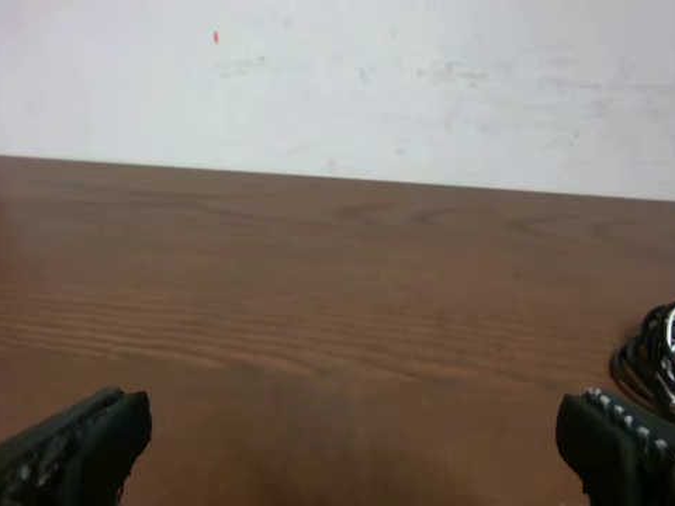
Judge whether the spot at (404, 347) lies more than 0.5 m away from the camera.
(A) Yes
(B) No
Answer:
B
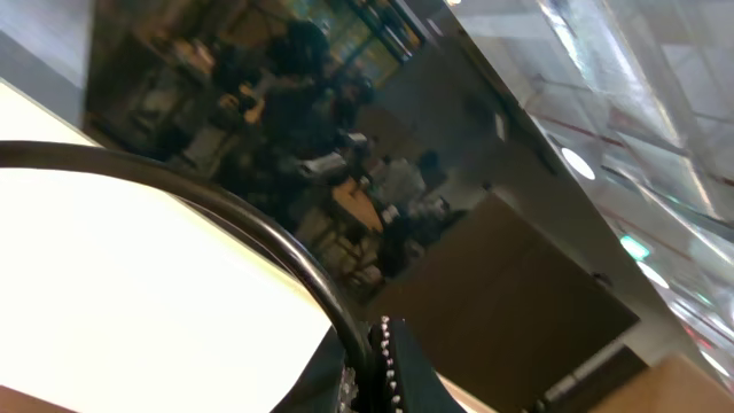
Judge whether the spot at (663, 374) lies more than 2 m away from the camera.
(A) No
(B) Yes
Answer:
A
